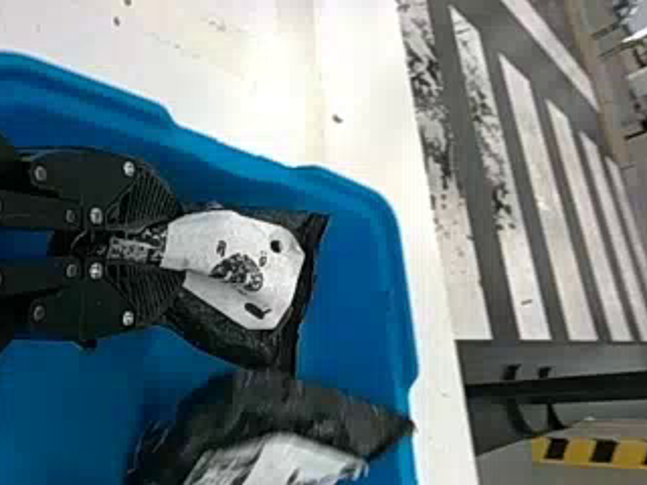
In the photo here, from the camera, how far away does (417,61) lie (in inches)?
94.55

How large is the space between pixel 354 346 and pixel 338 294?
36 millimetres

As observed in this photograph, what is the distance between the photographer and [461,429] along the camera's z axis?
41.1 centimetres

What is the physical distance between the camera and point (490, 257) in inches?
91.55

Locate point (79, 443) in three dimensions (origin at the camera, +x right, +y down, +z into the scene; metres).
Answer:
(-0.112, 0.092, 0.199)

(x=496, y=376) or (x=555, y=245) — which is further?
(x=555, y=245)

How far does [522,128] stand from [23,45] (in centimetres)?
367.1

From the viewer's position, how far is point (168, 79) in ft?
0.975

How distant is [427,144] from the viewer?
2.195m

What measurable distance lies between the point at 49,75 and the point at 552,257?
332.0cm

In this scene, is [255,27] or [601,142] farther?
[601,142]

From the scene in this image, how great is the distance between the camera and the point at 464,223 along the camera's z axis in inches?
87.59

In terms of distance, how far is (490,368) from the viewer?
200.5 centimetres

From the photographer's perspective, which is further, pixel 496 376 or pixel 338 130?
pixel 496 376

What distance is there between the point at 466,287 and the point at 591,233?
254.5 centimetres

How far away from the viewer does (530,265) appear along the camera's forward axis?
8.852ft

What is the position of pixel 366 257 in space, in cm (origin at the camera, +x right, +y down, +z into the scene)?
(2.8, 1.0, 28.9)
